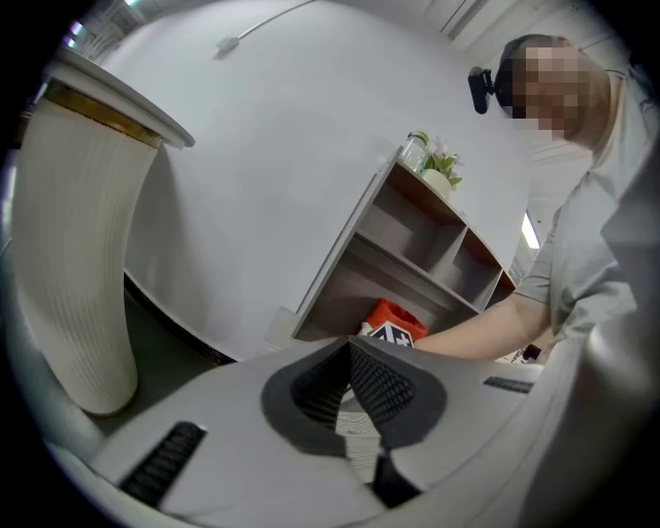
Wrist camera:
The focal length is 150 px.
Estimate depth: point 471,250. The camera is 517 millimeters from point 471,250.
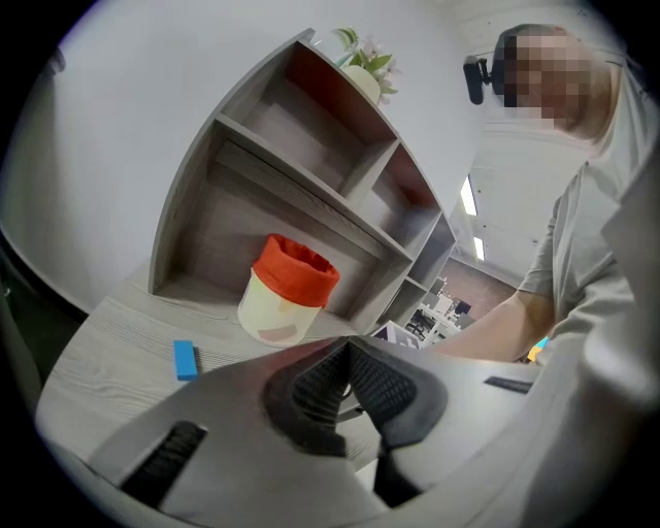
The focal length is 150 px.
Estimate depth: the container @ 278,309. The camera is 276 millimeters from the container @ 278,309.
